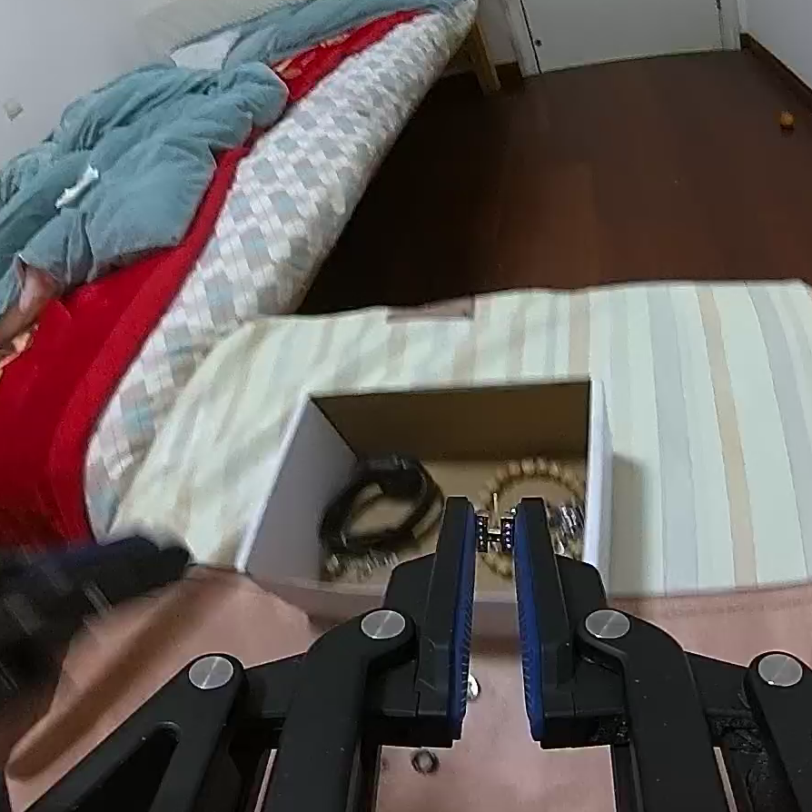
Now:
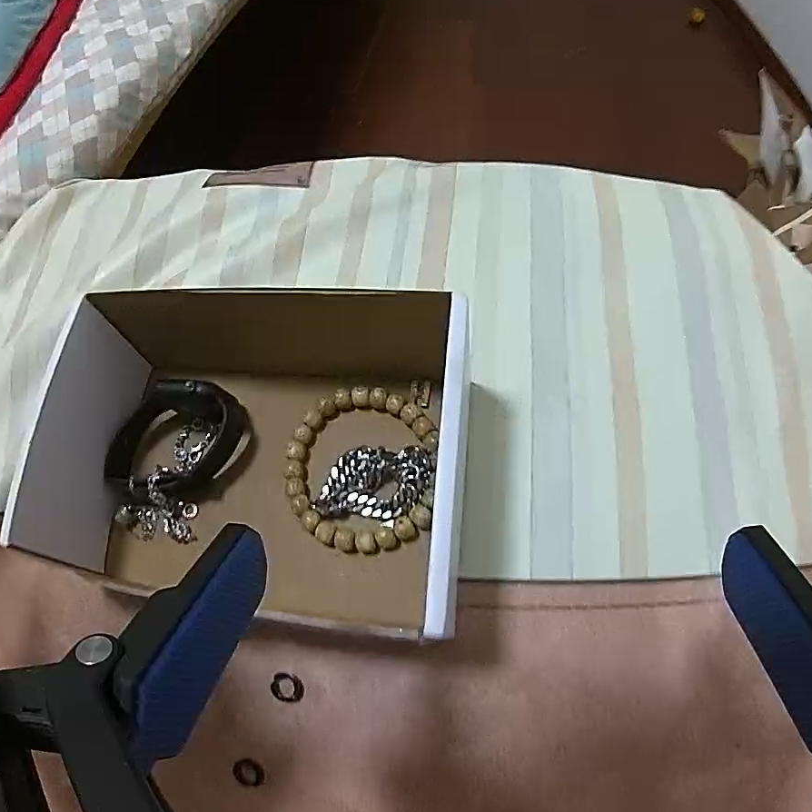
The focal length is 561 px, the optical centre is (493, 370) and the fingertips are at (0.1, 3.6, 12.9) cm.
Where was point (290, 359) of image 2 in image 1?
[467, 442]
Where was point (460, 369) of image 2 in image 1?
[601, 437]
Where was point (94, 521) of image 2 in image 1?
[312, 569]
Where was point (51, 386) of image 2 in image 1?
[283, 464]
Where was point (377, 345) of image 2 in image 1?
[535, 426]
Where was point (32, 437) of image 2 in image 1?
[265, 504]
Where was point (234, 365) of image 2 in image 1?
[423, 451]
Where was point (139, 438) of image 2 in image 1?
[350, 506]
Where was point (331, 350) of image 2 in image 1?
[500, 433]
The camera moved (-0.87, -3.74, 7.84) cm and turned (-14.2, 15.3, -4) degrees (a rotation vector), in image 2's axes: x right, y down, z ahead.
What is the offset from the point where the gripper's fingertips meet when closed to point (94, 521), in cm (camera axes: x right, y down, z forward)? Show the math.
In image 1: (312, 569)
Lens distortion: too large to triangulate
Estimated depth: about 20.8 cm
Right of the camera: about -18.8 cm
Down from the camera: about 7.1 cm
Offset = (right, down, depth) - fingertips = (-18.8, 7.1, 20.8) - (0.1, 3.6, 12.9) = (-18.9, 3.5, 7.9) cm
If I closed now, would that point be between the fingertips? no
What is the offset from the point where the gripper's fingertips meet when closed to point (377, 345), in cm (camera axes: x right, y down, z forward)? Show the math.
In image 1: (535, 426)
Lens distortion: small
Corrected for the turn = (535, 426) rotated by (14.2, -15.3, 4) degrees = (384, 283)
Disparity in y = 283 - 345 = -62 px
Pixels from centre = 283 - 370 = -87 px
Depth = (focal length * move down - pixels from centre * move ahead) / disparity = (561 * (-3.74) - (-87) * 7.84) / (-62) = (-2098.14 - (-682.08)) / (-62) = -1416.06 / (-62) = 22.8 cm
Right of the camera = (x - centre x) * depth / focal length = (377 - 493) * 22.8 / 561 = -4.7 cm
Down from the camera = (y - centre y) * depth / focal length = (345 - 370) * 22.8 / 561 = -1.0 cm
Offset = (right, down, depth) - fingertips = (-4.7, -1.0, 22.8) - (0.1, 3.6, 12.9) = (-4.8, -4.6, 9.9) cm
If I closed now, would that point be between the fingertips? no
